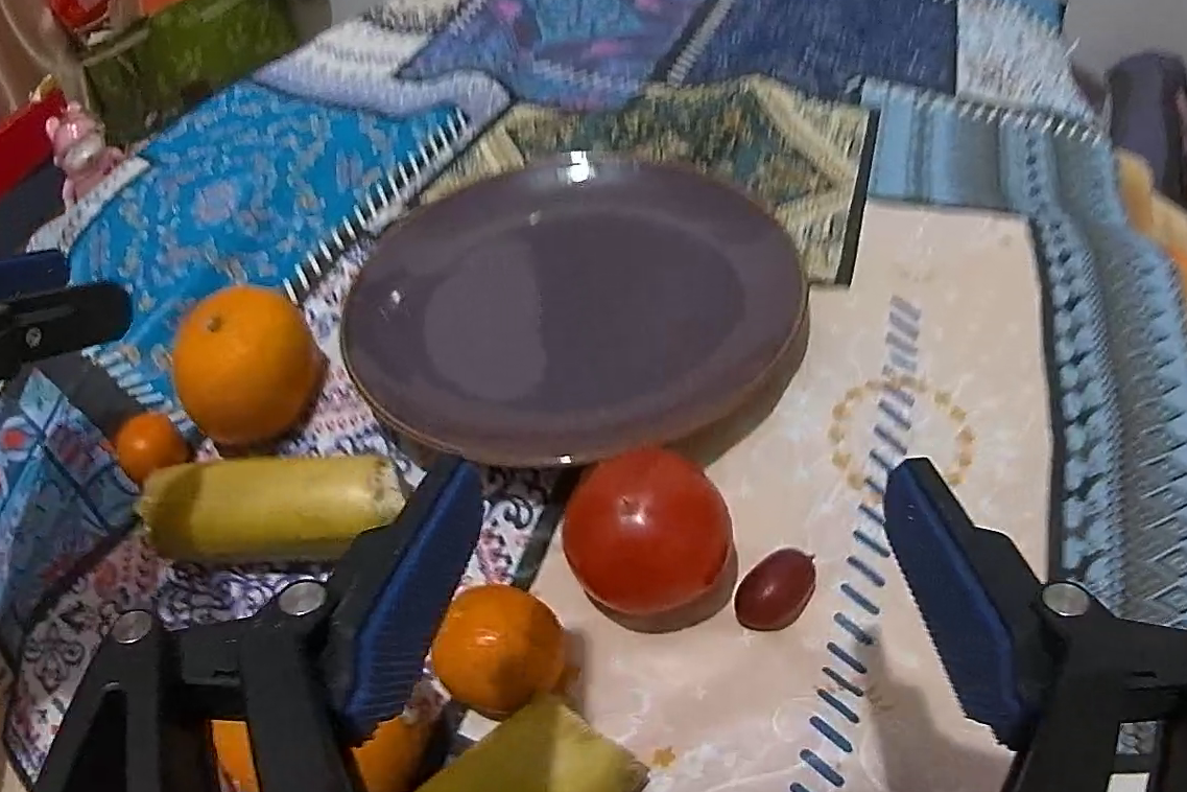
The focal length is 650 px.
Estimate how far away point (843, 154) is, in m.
0.37
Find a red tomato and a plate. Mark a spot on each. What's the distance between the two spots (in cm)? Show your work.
Red tomato: at (648, 531), depth ≈ 16.2 cm
Plate: at (573, 309), depth ≈ 26.9 cm
Difference across the image ≈ 6.8 cm
Depth difference = 26.9 - 16.2 = 10.7 cm
Distance = √(difference across the image² + depth difference²) = √(6.8² + 10.7²) = 12.7 cm
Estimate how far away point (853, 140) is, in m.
0.38
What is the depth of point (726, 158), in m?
0.37
